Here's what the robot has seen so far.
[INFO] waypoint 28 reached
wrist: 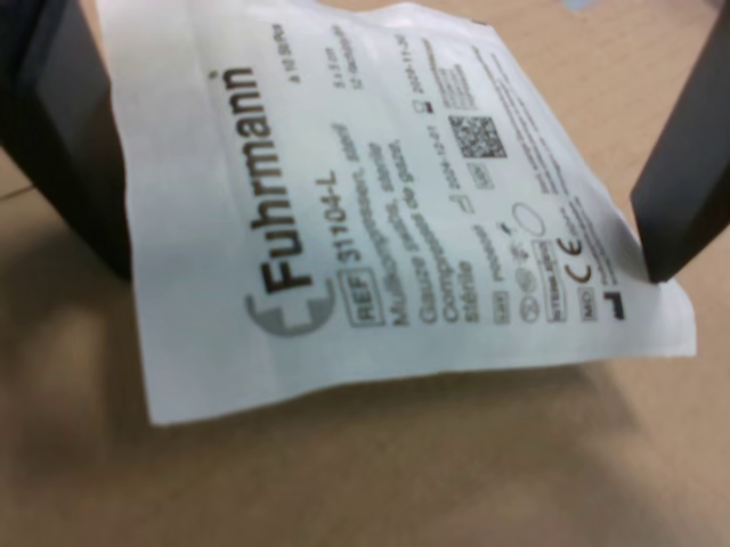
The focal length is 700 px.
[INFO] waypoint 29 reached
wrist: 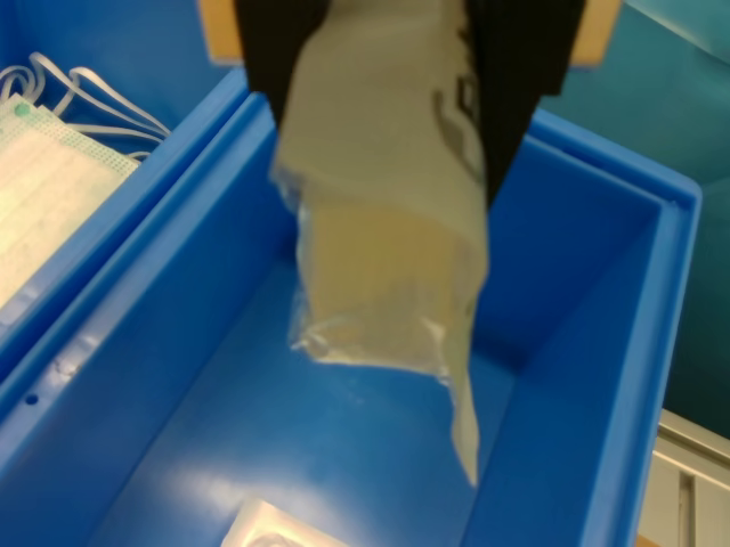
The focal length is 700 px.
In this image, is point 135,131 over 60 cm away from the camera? Nope.
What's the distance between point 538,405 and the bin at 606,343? 5.1 cm.
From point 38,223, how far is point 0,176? 3.0 cm.
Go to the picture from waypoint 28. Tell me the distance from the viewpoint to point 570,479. 11.4 cm.
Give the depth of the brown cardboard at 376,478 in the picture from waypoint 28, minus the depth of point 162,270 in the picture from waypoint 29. -8.5 cm.
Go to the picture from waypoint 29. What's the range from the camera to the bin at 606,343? 23.3 cm.
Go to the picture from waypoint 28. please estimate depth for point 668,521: 11.5 cm.
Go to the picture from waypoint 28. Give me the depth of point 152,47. 10.0 cm.
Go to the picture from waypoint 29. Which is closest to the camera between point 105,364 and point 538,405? Point 105,364.
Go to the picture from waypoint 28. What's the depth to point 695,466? 12.2 cm.
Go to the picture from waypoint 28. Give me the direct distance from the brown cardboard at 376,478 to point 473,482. 1.6 cm.
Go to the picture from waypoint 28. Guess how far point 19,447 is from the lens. 9.1 cm.
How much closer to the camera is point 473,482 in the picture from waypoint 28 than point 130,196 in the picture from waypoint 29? 8.6 cm.
